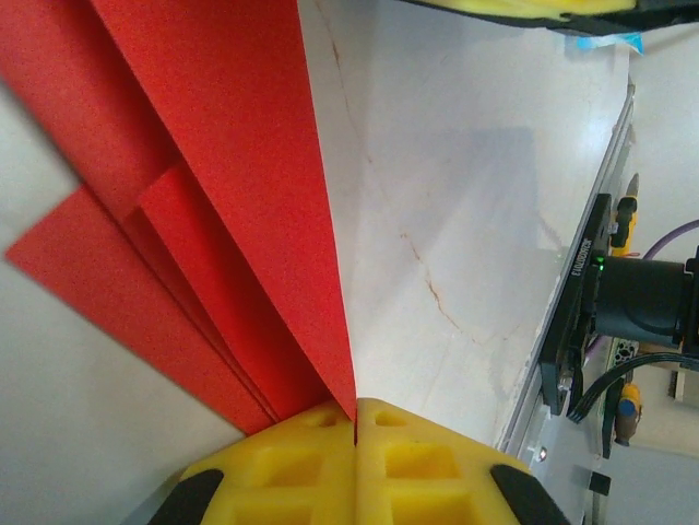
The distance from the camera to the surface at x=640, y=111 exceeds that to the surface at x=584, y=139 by 0.226 metres.
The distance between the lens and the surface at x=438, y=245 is 0.130 metres.
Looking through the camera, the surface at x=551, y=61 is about 0.202 metres away.
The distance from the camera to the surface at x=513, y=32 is 0.159 metres.
